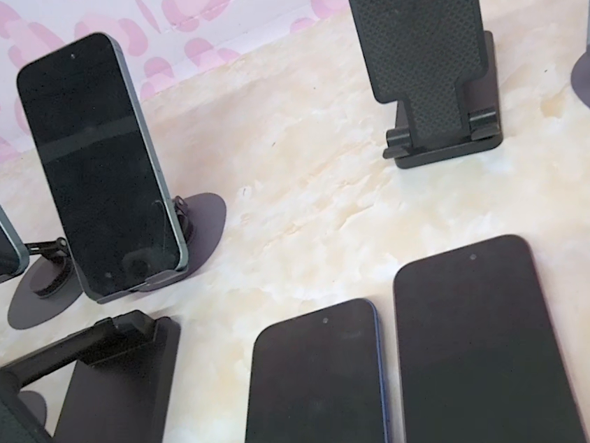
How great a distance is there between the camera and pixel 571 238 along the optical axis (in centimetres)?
21.2

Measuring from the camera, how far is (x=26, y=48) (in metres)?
0.60

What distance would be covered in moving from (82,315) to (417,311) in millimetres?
259

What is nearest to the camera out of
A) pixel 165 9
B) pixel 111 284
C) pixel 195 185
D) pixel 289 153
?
pixel 111 284

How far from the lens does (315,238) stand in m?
0.30

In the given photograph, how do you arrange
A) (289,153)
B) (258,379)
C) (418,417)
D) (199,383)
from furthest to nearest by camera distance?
(289,153) > (199,383) > (258,379) > (418,417)

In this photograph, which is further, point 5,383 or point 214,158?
point 214,158

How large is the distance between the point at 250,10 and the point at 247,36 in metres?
0.03

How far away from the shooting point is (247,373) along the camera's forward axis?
0.855ft

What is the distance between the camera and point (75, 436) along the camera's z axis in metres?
0.28

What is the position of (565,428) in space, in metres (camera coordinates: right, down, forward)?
(0.102, 0.073, 0.155)

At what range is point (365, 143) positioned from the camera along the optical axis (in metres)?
0.34

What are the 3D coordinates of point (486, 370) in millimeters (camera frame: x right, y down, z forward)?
(82, 60, 185)

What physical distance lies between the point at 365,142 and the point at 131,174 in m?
0.15

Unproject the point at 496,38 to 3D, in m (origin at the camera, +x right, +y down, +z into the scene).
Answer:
(0.153, -0.129, 0.346)

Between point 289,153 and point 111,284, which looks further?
point 289,153

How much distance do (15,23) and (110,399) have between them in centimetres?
44.2

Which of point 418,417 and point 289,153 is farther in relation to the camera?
point 289,153

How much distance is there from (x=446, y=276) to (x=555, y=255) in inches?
2.16

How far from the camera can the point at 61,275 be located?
0.41 m

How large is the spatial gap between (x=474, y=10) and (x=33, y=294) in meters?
0.38

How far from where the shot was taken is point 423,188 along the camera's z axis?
28.5 cm

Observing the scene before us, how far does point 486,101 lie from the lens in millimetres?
285
